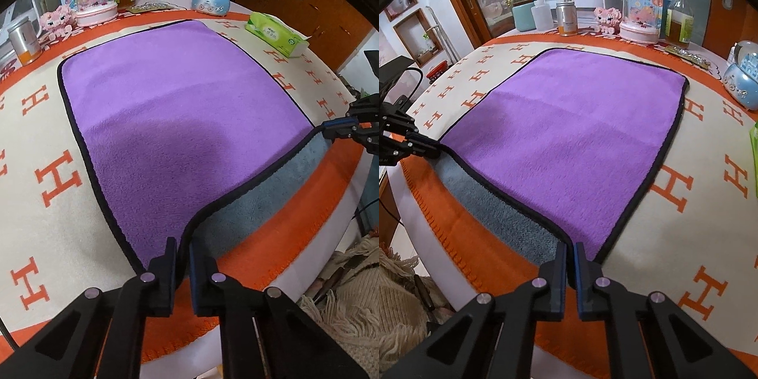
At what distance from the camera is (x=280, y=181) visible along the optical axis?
6.52 inches

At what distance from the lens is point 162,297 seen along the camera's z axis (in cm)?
6.7

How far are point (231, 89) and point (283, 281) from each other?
22.8cm

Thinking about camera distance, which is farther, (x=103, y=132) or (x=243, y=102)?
(x=243, y=102)

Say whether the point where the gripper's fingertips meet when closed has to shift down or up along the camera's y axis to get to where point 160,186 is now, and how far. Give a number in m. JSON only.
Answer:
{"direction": "up", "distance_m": 0.043}

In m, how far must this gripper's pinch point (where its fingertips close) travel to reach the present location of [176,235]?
0.012

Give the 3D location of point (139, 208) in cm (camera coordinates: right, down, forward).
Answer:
(-4.0, 1.5, 14.1)

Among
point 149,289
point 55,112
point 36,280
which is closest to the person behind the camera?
point 149,289

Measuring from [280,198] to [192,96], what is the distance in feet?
0.471

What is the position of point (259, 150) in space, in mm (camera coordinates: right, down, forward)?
(75, -42, 178)

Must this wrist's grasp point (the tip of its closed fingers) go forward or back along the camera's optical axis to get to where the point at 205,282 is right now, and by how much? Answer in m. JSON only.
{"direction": "back", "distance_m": 0.052}

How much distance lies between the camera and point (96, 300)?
2.25 inches

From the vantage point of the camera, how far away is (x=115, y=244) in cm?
13.3

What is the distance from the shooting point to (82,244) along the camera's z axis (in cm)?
12.7

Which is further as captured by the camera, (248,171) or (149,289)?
(248,171)

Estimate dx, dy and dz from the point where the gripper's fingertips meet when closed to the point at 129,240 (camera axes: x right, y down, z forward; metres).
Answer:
(-0.039, -0.001, 0.004)

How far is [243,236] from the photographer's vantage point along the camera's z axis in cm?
14.6

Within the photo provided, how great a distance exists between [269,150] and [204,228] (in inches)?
4.50

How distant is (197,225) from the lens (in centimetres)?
13.6

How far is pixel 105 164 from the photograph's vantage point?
14.6 centimetres

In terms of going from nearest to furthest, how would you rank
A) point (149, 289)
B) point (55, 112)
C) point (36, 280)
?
point (149, 289) → point (36, 280) → point (55, 112)

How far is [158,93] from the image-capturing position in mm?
177

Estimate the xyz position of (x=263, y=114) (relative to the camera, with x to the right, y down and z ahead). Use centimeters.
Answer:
(9.3, -9.3, 19.6)

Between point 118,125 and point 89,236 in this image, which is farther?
point 118,125

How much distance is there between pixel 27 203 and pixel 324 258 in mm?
342

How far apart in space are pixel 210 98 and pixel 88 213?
0.571ft

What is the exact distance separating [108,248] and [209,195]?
3.80 inches
